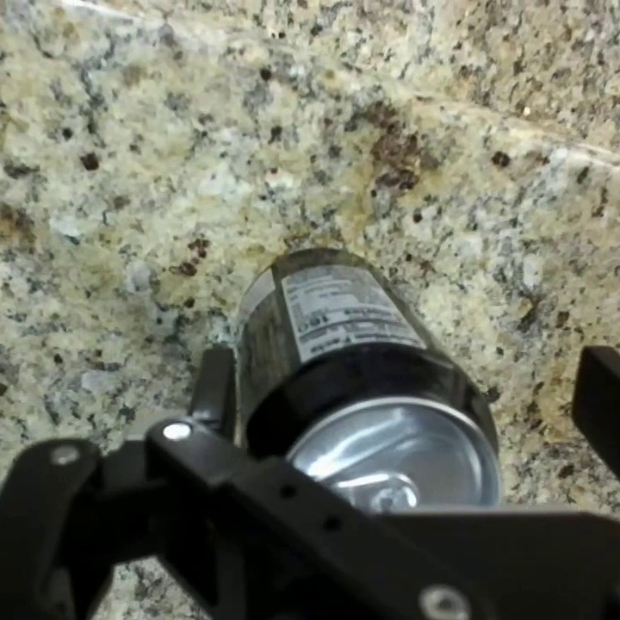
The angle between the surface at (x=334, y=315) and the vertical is 4°.
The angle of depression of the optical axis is 70°.
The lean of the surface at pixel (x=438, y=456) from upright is 87°.
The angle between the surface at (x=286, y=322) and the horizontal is 87°.
